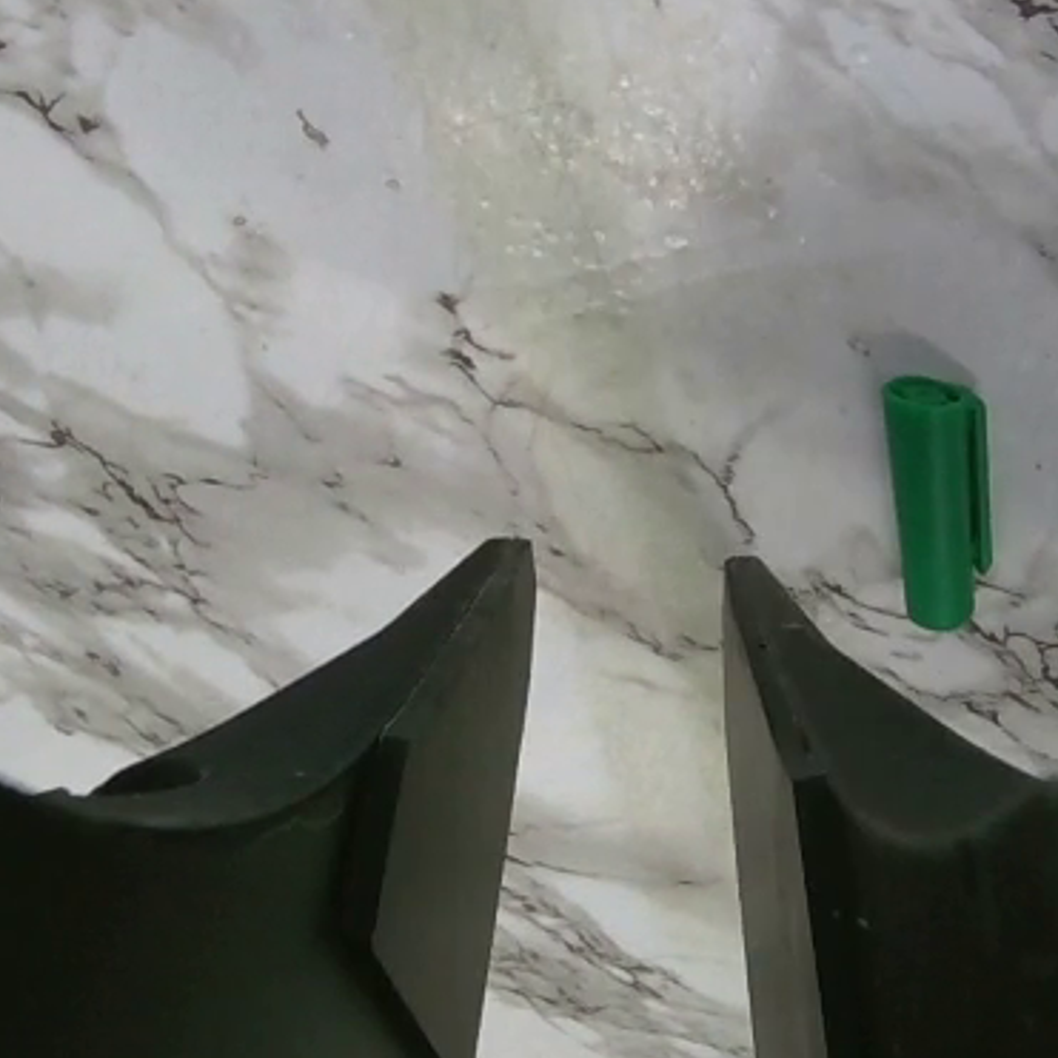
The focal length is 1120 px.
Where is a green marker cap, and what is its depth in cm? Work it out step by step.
Pixel: (931, 414)
Endpoints: (896, 506), (987, 497)
Size in the image = √((987 - 896)² + (506 - 497)²) = 91 px
Real size ≈ 1.4 cm
Depth = focal length × real size / size in the image = 1120 × 1.4 / 91 = 17.2 cm
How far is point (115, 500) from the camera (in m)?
0.222
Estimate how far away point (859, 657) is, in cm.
19.7
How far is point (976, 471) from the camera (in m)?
0.169
